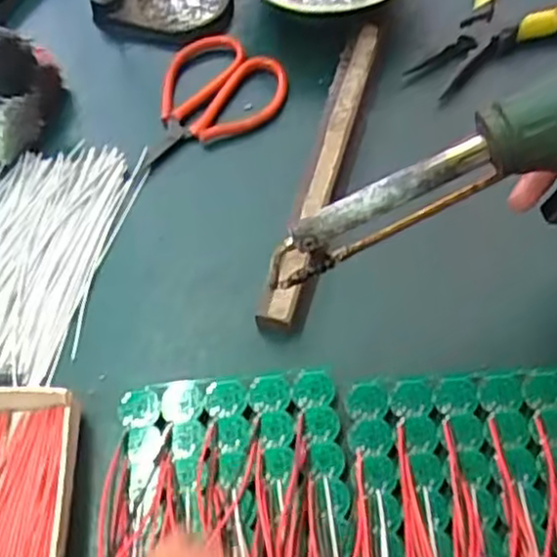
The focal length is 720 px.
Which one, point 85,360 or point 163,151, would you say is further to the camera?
point 163,151

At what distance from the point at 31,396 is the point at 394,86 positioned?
28.2 centimetres

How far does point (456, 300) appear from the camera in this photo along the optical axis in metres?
0.394

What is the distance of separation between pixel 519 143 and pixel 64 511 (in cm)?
25.2

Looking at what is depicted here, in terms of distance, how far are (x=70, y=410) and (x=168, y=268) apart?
106 mm

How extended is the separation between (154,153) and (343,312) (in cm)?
15.2

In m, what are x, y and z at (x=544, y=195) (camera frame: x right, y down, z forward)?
(0.116, -0.036, 0.318)

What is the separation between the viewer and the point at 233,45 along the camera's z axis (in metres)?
0.467

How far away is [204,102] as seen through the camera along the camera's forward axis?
449mm

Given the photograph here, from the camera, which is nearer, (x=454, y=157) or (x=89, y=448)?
(x=454, y=157)

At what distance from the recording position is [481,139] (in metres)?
0.281

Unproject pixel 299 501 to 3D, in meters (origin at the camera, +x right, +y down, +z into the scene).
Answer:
(0.010, 0.106, 0.336)

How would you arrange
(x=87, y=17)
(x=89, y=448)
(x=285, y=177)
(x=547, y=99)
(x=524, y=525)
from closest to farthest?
1. (x=547, y=99)
2. (x=524, y=525)
3. (x=89, y=448)
4. (x=285, y=177)
5. (x=87, y=17)

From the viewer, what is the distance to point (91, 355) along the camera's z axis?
386mm

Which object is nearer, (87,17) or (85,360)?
(85,360)

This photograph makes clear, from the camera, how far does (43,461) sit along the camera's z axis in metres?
0.348

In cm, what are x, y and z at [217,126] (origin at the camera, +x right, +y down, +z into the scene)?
(-3.7, -9.1, 44.1)

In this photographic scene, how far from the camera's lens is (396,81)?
459 mm

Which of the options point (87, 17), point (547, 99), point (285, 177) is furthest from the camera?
point (87, 17)

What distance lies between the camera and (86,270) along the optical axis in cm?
41.3

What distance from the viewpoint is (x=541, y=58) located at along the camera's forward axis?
457mm

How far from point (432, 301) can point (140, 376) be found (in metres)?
0.163

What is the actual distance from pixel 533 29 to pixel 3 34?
312mm
